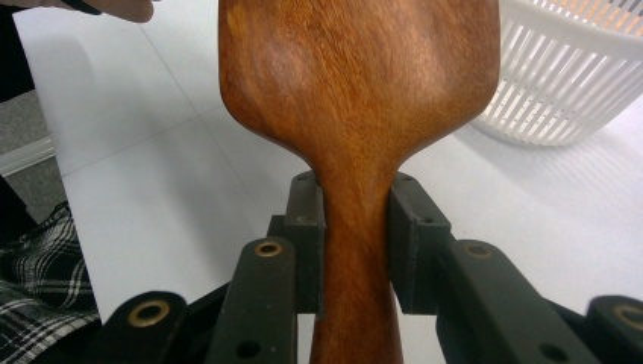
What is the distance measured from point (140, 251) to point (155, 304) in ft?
0.563

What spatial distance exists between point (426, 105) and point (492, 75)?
2.2 cm

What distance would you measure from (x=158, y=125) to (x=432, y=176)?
22.0 centimetres

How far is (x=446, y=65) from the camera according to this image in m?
0.084

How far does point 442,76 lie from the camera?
0.275ft

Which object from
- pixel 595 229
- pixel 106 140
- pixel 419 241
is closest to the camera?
pixel 419 241

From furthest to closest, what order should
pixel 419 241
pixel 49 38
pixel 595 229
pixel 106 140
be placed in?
pixel 49 38 > pixel 106 140 > pixel 595 229 > pixel 419 241

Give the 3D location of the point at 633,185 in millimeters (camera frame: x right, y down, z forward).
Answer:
(222, 2, 232)

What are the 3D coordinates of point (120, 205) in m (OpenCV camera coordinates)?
(-0.138, 0.016, 0.226)

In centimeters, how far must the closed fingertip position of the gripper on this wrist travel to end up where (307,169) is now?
13.4

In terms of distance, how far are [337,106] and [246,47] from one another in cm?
2.7

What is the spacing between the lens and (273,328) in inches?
1.99

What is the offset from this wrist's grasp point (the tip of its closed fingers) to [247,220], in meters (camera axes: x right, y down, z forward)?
(-0.057, 0.017, 0.108)

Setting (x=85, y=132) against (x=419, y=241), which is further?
(x=85, y=132)

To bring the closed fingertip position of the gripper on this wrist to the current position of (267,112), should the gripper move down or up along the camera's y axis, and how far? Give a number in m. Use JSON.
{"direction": "up", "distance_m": 0.026}

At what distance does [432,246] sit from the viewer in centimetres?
7.3

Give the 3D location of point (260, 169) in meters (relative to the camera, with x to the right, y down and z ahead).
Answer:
(-0.044, -0.010, 0.243)

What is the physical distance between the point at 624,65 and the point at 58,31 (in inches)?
18.64

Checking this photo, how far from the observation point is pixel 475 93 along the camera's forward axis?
88 millimetres

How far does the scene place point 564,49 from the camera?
0.191 metres

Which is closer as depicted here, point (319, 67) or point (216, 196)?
point (319, 67)

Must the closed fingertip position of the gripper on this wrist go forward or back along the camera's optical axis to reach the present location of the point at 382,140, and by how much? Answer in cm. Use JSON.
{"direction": "back", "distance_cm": 2.8}

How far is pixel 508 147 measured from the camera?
0.830ft

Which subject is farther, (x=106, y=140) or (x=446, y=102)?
(x=106, y=140)

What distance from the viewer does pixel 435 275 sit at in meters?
0.073

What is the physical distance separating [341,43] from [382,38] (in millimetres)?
10

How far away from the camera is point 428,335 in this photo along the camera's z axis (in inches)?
7.08
